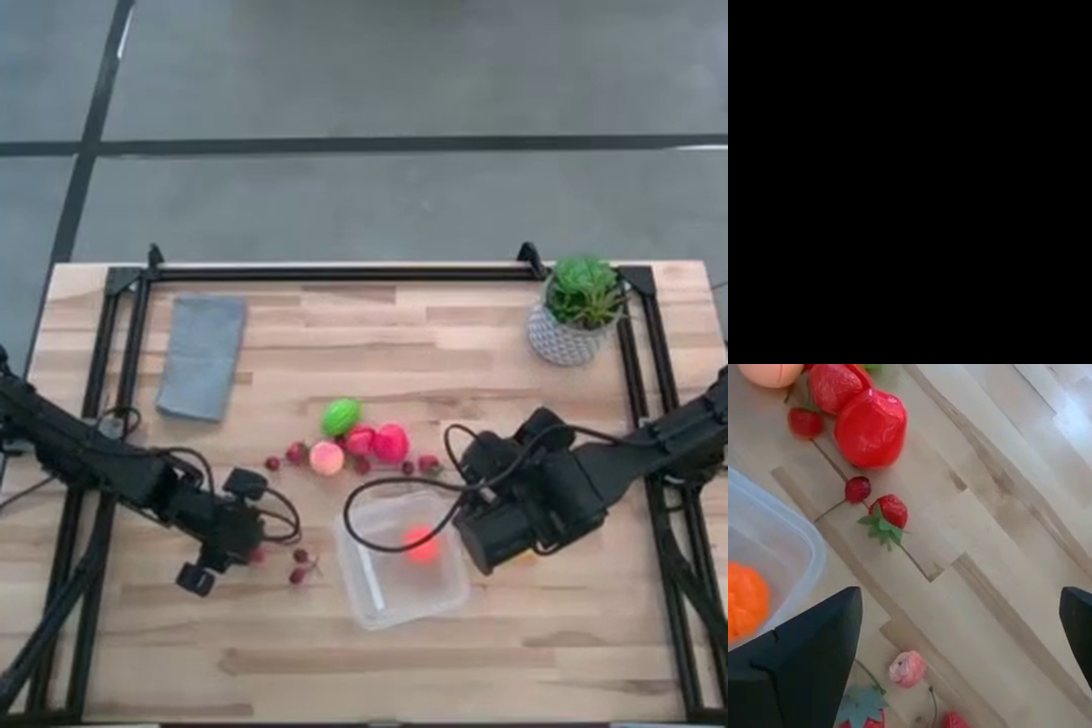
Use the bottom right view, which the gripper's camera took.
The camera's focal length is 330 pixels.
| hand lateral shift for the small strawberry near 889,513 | left 51 mm |
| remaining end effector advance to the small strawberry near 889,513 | 155 mm |
